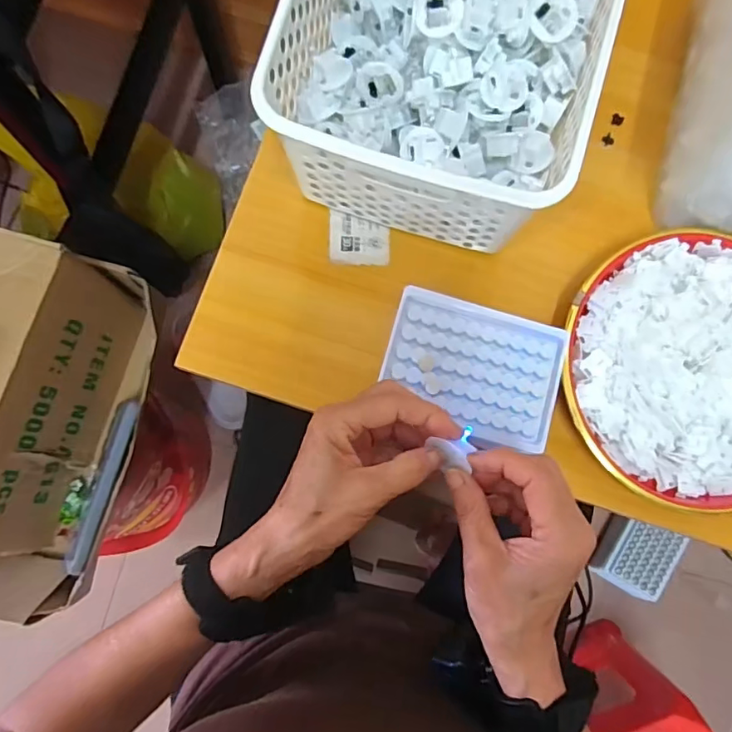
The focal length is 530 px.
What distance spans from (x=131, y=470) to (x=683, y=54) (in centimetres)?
69.1

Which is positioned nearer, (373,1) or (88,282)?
(373,1)

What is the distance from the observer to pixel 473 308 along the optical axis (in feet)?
1.313

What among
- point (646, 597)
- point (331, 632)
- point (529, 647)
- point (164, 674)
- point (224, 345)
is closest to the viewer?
point (529, 647)

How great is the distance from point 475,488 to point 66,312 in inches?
14.72

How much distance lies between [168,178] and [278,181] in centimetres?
50.6

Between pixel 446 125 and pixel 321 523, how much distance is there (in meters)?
0.289

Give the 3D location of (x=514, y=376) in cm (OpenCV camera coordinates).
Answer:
(11.3, 1.0, 39.2)

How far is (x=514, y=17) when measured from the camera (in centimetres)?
38.1

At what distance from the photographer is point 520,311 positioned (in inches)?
17.38

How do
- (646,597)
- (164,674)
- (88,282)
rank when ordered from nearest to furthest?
(164,674) → (88,282) → (646,597)

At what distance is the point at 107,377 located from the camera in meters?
0.544

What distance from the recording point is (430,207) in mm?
387

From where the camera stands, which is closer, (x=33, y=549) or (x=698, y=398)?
(x=698, y=398)

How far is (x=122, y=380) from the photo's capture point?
1.881 feet

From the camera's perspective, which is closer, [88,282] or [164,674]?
[164,674]

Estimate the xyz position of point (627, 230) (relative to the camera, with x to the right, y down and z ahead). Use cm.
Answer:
(22.2, -11.1, 45.0)

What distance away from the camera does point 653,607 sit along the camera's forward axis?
2.782 ft

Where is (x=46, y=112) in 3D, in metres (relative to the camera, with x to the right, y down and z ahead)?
(-0.298, -0.232, 0.546)

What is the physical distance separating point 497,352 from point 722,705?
2.889 feet

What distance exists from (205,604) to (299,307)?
240 mm

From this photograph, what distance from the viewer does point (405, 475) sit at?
0.928 ft

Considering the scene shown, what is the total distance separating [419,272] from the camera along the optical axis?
443 millimetres
